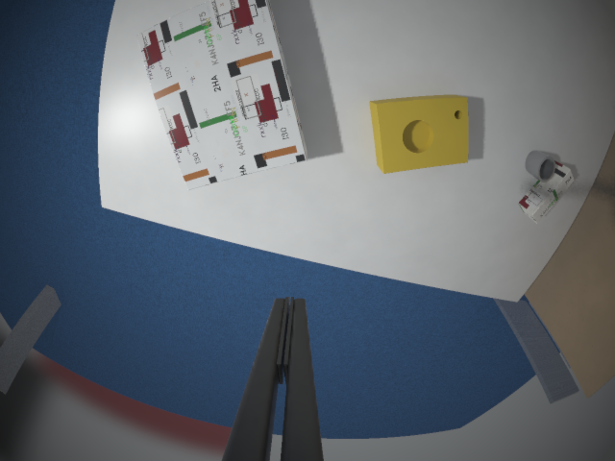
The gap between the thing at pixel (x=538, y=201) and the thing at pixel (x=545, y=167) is 1.5 cm.
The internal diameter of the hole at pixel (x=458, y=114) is 1.0 cm.
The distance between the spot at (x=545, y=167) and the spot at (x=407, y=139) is 24.5 cm.
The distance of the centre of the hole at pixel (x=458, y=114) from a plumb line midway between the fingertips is 19.0 cm.
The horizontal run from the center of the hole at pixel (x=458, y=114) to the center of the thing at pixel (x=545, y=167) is 18.1 cm.
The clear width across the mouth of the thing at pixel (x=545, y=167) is 3.3 cm.
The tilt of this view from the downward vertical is 32°.
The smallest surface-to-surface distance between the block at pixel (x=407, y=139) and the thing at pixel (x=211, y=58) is 8.0 cm.
